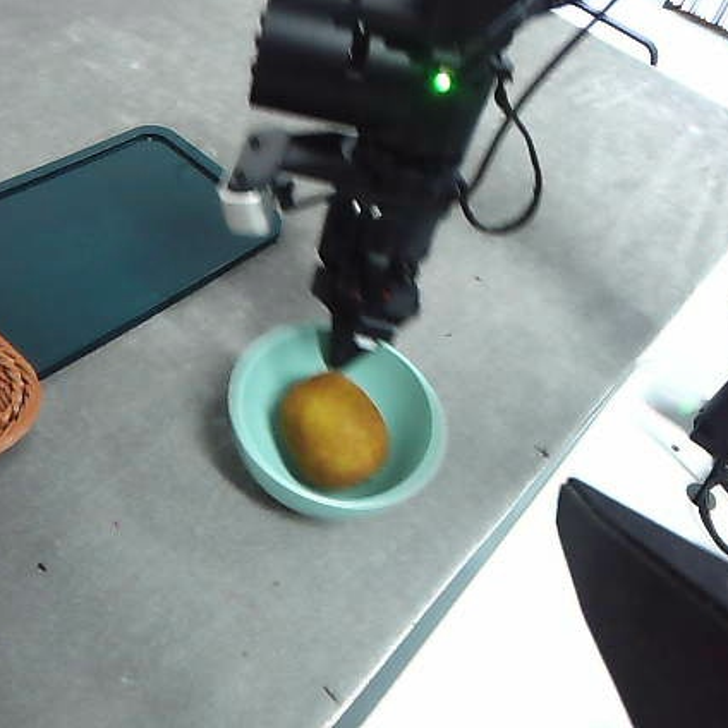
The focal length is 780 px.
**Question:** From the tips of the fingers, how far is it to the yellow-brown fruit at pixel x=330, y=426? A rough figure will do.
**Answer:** 32 centimeters

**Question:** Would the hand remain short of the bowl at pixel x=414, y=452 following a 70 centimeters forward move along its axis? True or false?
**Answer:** false

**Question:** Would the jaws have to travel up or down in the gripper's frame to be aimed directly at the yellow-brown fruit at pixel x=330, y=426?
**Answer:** down

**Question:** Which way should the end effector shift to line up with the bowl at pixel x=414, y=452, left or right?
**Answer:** right

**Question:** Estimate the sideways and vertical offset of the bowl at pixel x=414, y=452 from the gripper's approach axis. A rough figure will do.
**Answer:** 8 centimeters to the right / 16 centimeters down

